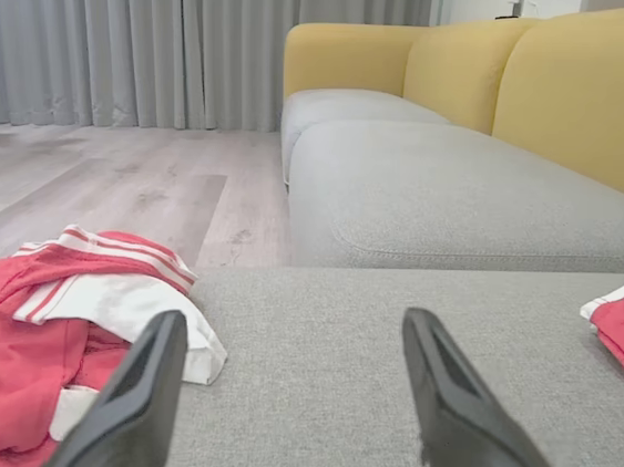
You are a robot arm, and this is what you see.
Question: The spot at pixel x=469, y=299 and the spot at pixel x=147, y=117: how much farther off is the second one (feet)? Leave out the unit.
Answer: 10.8

Question: The spot at pixel x=583, y=341 and the spot at pixel x=395, y=29: how much farther off is the second one (feet)? Leave out the unit.
Answer: 8.3

Question: The spot at pixel x=309, y=164 and the spot at pixel x=418, y=73: how much farther off is the second one (feet)? Leave out the unit.
Answer: 4.5

Question: Could you estimate how far the spot at pixel x=353, y=32 is from the camera (feet)? Leave out the unit.
Answer: 9.4

Question: How far does the spot at pixel x=147, y=117 sit from the spot at pixel x=353, y=32 (feet)? Leave out the unit.
Answer: 5.2

Question: How far is the spot at pixel x=469, y=299 from the spot at pixel x=309, y=164 (feet)? Leave out the unit.
Answer: 2.7

